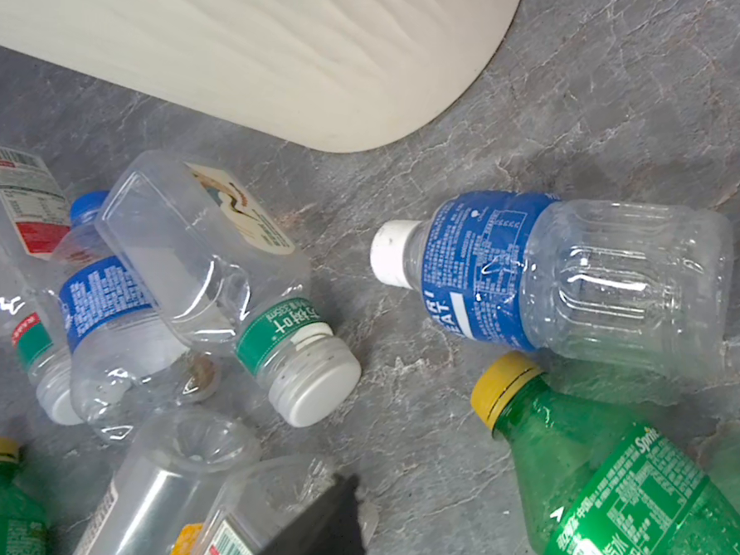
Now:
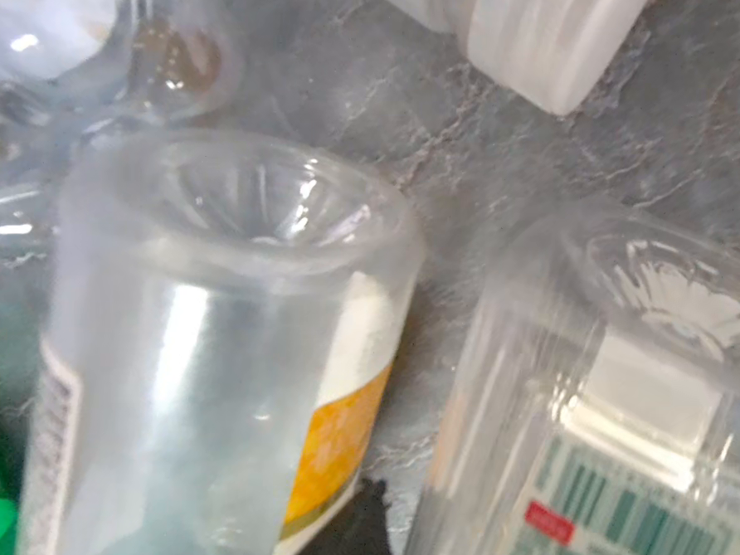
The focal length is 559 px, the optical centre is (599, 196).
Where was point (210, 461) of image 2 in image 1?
[145, 537]
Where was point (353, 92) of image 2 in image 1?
[259, 396]
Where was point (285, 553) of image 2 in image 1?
out of view
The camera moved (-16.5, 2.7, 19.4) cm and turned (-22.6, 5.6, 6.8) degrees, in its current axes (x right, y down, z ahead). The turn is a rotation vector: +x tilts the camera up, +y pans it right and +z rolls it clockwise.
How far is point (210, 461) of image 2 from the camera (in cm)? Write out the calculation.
Match in image 1: (145, 537)
Lens distortion: small, but non-square pixels can throw off triangulation
Depth by eye ≈ 9.1 cm
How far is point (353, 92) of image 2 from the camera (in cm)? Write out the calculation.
Match in image 1: (259, 396)
Lens distortion: small, but non-square pixels can throw off triangulation
Depth by eye ≈ 13.1 cm
